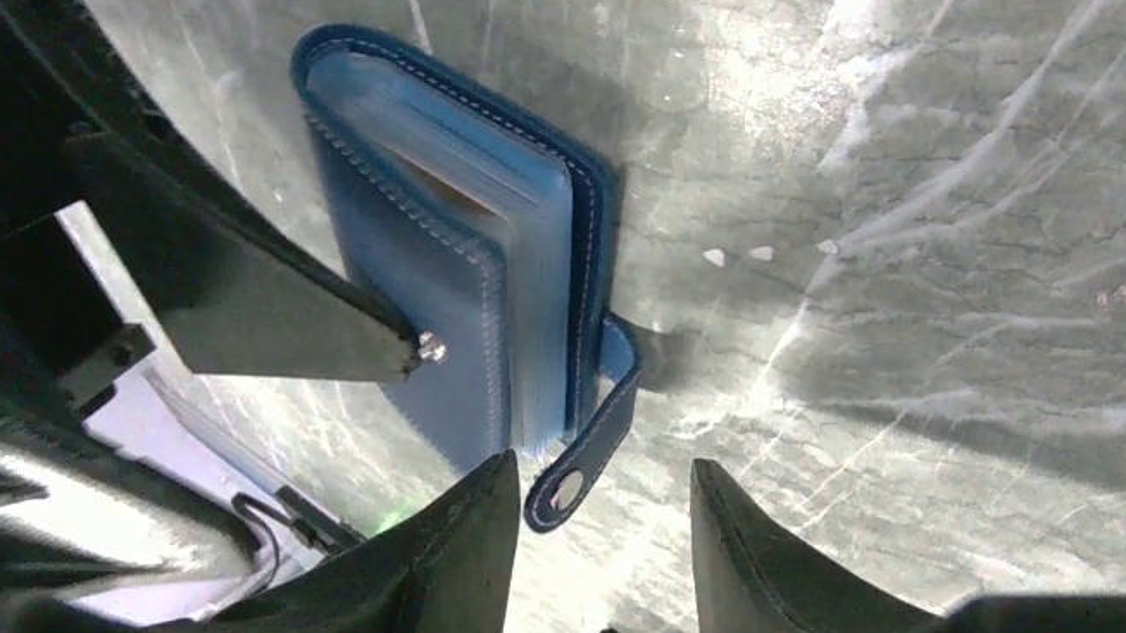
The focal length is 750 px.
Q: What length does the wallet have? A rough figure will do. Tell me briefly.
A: At full length, the wallet measures close to 105 mm.
